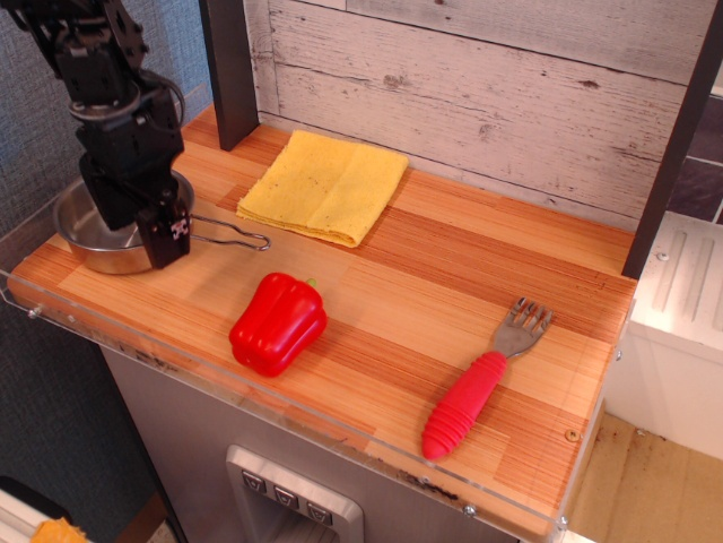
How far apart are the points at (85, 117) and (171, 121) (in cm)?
5.3
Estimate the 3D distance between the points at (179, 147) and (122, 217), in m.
0.081
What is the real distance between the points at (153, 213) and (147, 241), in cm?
2.4
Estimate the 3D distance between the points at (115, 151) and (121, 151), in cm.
0.4
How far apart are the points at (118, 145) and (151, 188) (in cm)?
3.0
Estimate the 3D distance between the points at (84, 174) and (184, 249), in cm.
7.9
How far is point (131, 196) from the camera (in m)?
0.427
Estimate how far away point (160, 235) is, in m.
0.417
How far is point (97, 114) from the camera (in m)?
0.372
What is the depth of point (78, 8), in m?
0.320
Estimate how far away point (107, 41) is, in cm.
36.0
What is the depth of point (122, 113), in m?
0.378
